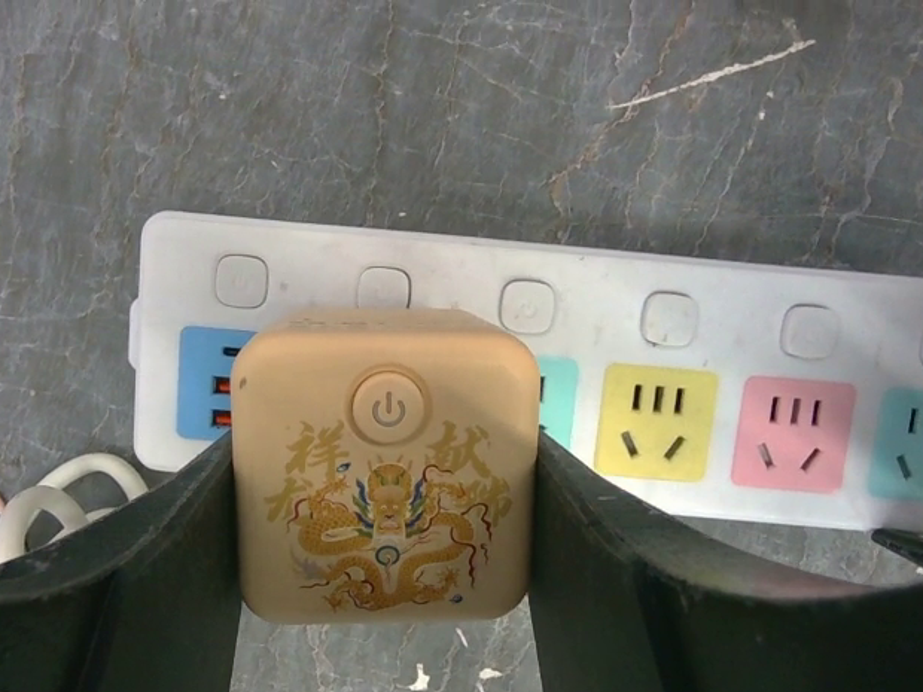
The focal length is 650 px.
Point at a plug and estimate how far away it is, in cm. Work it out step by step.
Position in the image: (384, 462)
Opposite edges: (234, 466), (533, 466)
Apparent size = 533 - 234 = 299 px
Physical size ≈ 5.4 cm
Depth = focal length * physical size / apparent size = 650 * 5.4 / 299 = 11.7 cm
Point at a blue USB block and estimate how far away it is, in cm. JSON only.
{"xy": [206, 383], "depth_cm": 18.4}
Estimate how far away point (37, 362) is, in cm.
22.2
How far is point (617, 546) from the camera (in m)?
0.080
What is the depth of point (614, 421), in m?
0.191
